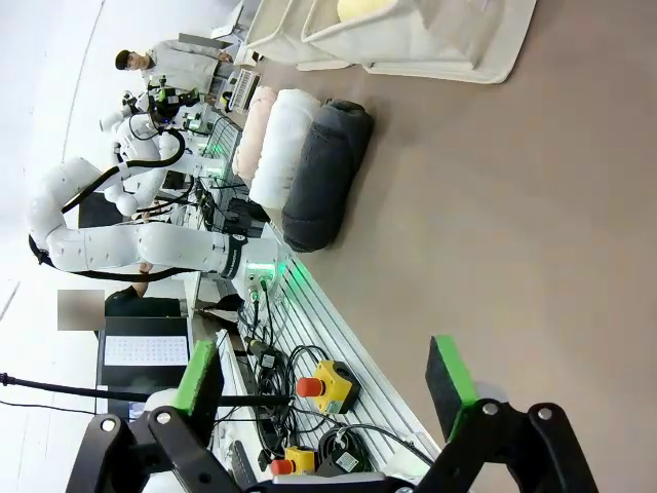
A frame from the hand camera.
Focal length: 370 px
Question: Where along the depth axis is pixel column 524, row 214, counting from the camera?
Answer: 10.7 inches

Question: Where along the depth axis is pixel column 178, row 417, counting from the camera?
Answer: 3.8 inches

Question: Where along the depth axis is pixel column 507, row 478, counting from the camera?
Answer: 9.2 inches

